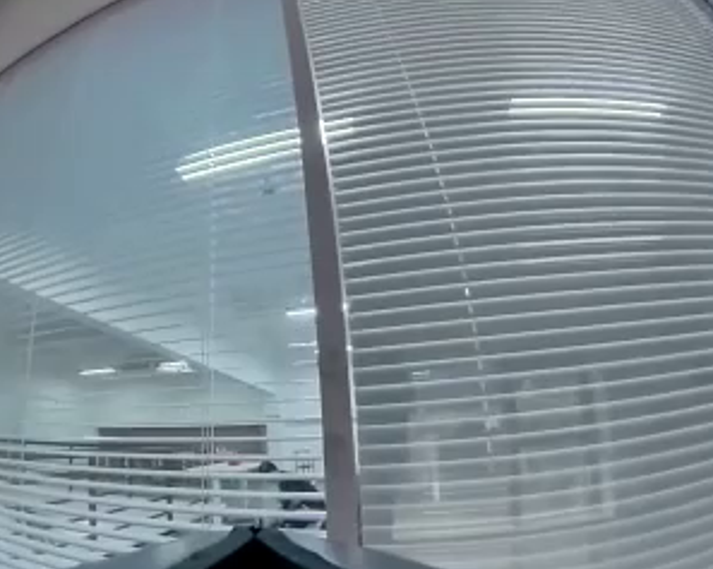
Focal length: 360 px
Query: Where along the depth axis is the point at [195, 226], counting from the camera (inches)? No need to be exact.
Result: 20
Query: Where along the depth axis is the point at [217, 442], counting from the camera (inches)? No need to be exact.
Result: 15
Query: Where along the depth axis is the point at [13, 104], counting from the camera (inches)? No need to be exact.
Result: 29
